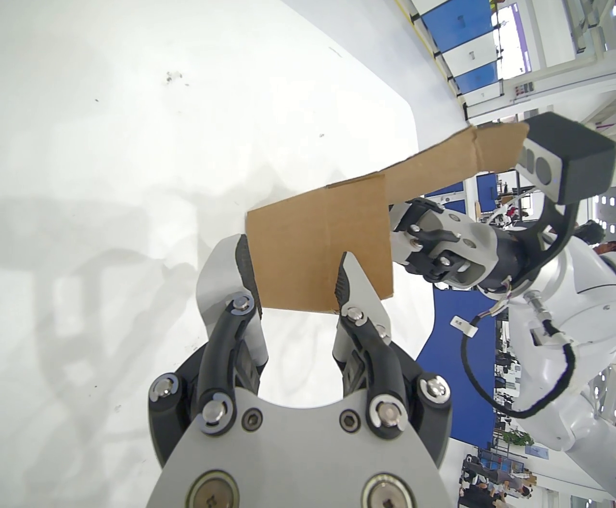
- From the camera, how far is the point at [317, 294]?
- about 151 mm
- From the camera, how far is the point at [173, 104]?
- about 157 mm
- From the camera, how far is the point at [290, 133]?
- about 244 mm
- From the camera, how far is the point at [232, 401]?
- about 60 mm
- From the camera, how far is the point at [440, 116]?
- about 3778 mm
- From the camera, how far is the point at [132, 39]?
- about 137 mm
